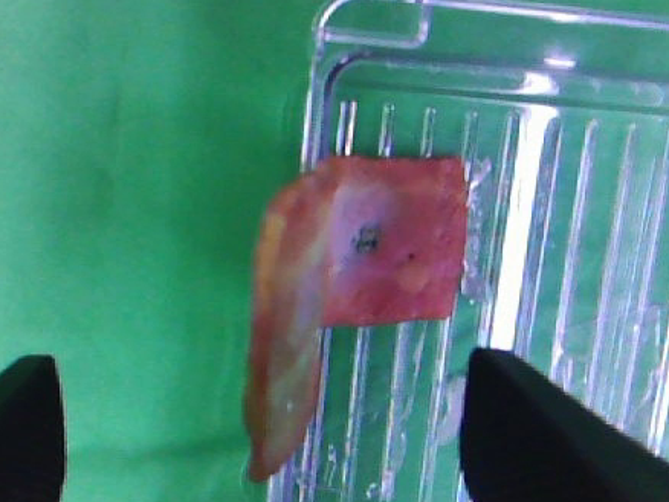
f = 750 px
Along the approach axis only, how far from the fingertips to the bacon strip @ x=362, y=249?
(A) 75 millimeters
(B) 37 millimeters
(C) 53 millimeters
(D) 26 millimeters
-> A
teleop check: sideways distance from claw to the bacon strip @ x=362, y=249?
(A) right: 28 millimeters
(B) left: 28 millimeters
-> A
